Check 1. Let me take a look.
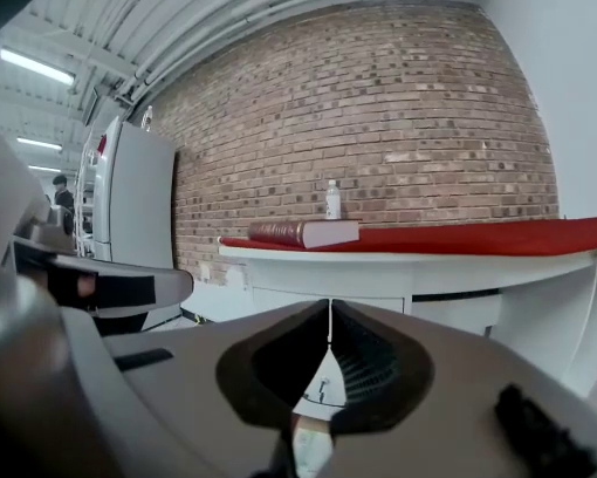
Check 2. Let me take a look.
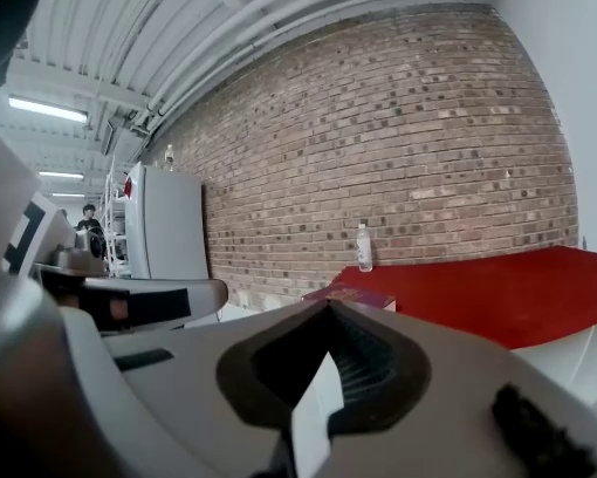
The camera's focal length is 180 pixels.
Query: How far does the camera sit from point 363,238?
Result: Point 363,238 sits about 77.9 cm away.
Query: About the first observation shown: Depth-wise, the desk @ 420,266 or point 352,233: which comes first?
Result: The desk @ 420,266 sits closer.
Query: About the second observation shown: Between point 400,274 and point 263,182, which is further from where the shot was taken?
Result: Point 263,182, I'd say.
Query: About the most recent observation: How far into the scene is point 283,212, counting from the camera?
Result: Depth: 114.3 cm.
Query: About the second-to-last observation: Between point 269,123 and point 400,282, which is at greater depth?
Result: Point 269,123.
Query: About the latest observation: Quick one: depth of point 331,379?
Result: Close to 45.3 cm.
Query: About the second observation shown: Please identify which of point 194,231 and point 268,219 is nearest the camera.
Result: Point 268,219 is closer.
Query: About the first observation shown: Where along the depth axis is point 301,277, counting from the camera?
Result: 33.4 cm or so.
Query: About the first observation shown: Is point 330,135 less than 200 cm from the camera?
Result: Yes.
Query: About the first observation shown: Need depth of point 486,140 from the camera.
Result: Maybe 49.2 cm.
